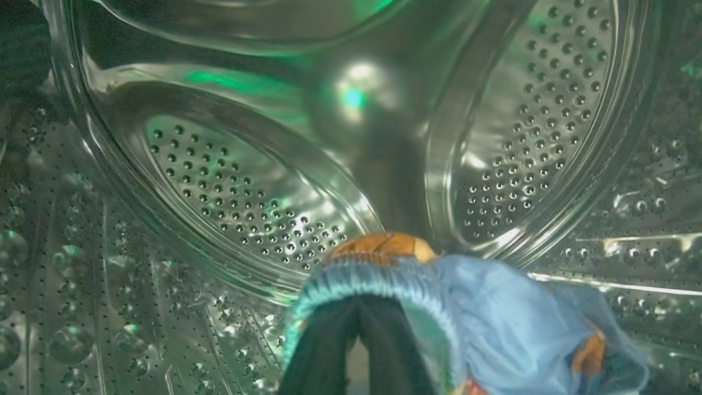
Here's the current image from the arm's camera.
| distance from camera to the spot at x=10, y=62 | 0.182 m |
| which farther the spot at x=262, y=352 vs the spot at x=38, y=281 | the spot at x=262, y=352 |
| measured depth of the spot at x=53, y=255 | 0.208 m |
